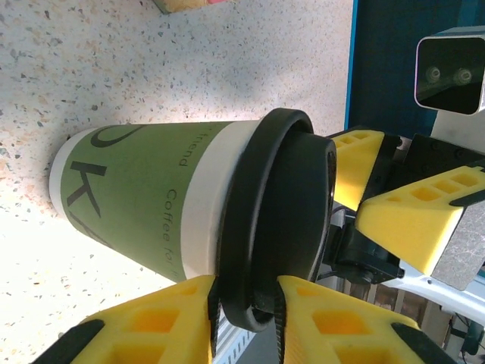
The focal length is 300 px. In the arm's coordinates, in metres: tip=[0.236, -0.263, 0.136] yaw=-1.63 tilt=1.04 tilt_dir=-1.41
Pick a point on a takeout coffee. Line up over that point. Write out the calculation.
Takeout coffee: pixel (144, 204)
Spot straight below the gripper: (173, 261)
Gap right in the image ≈ -0.002 m
Gap up in the image ≈ 0.021 m
Image right, in the arm's axes = (cos(yaw), sin(yaw)) = (cos(-1.63), sin(-1.63)) = (-0.059, -0.998)
Image up, in the arm's axes = (-sin(yaw), cos(yaw)) = (0.998, -0.059)
Move = gap right * image right + gap up * image up = -0.002 * (-0.059, -0.998) + 0.021 * (0.998, -0.059) = (0.021, 0.001) m
Goal = tip + move = (0.236, -0.263) + (0.021, 0.001) = (0.257, -0.262) m
Length of the move = sqrt(0.021^2 + 0.001^2) = 0.021 m
Lined up already (within 0.02 m)? 0.021 >= 0.02, so no
